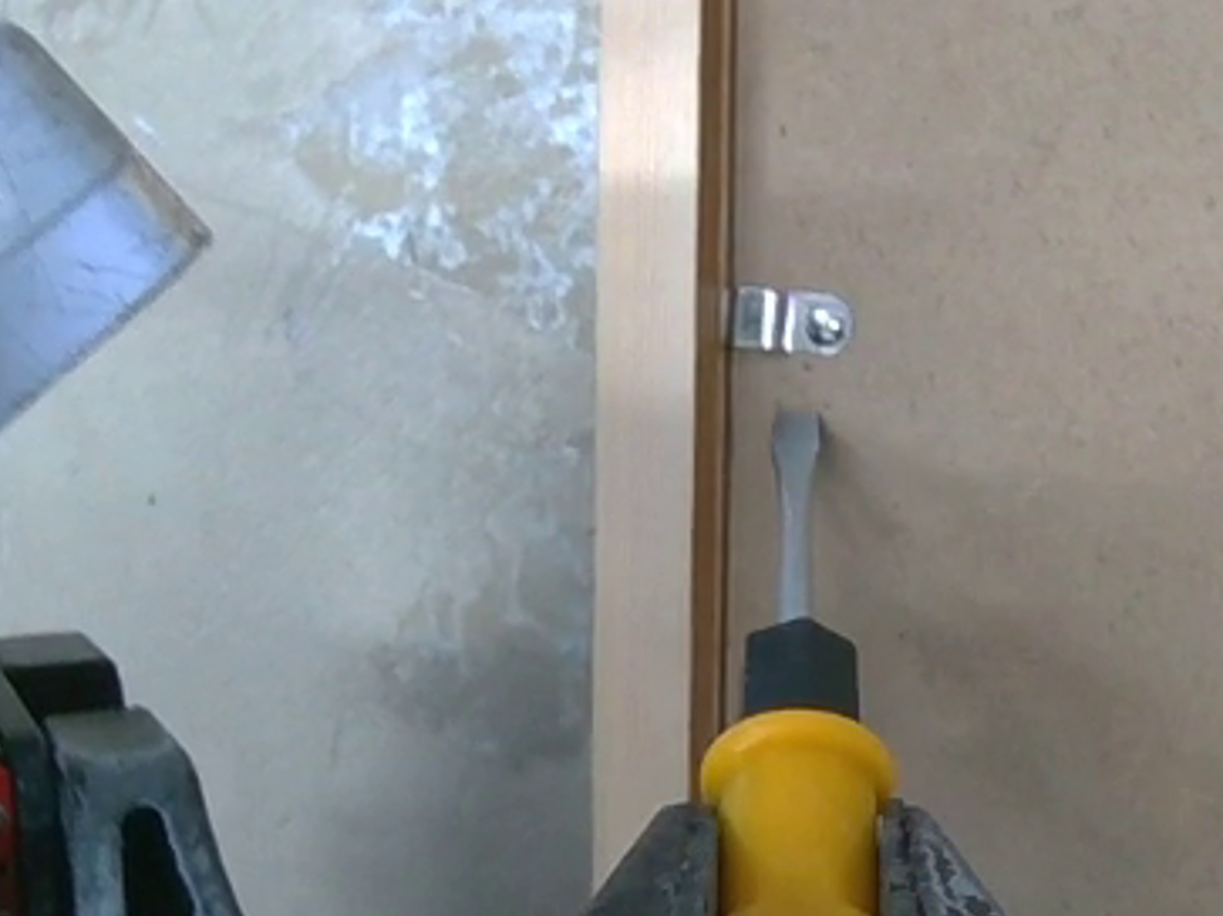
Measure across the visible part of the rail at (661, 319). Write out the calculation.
Actual size ≈ 1.7 cm
Endpoints: (596, 319), (724, 320)
Apparent size = √((724 - 596)² + (320 - 319)²) = 128 px
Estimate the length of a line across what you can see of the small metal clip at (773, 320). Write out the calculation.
Actual size ≈ 1.6 cm
Endpoints: (731, 317), (852, 326)
Apparent size = √((852 - 731)² + (326 - 317)²) = 121 px
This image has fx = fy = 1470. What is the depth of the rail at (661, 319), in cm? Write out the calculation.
Distance from the camera = focal length × actual size / apparent size = 1470 × 1.7 / 128 = 19.5 cm
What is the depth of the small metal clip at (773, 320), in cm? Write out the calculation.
Distance from the camera = focal length × actual size / apparent size = 1470 × 1.6 / 121 = 19.4 cm
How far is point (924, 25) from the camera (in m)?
0.185
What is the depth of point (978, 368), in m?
0.186
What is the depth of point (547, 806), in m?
0.224
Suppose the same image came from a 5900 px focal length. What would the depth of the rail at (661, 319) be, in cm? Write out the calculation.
Distance from the camera = focal length × actual size / apparent size = 5900 × 1.7 / 128 = 78.4 cm
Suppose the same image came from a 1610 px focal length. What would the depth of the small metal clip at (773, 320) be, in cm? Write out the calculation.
Distance from the camera = focal length × actual size / apparent size = 1610 × 1.6 / 121 = 21.3 cm
